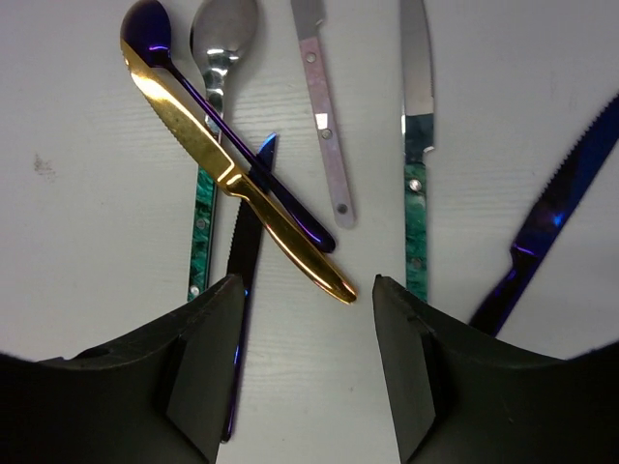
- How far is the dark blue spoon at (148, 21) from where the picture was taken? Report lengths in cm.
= 23.3
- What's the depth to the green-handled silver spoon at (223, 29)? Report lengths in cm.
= 22.8
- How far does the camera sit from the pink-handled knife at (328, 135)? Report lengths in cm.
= 22.9
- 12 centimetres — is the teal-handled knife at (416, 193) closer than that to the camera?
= no
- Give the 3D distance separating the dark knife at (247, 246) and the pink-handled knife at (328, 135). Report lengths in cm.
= 8.7
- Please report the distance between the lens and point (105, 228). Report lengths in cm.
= 27.1
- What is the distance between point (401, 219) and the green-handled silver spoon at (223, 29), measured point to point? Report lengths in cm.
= 15.7
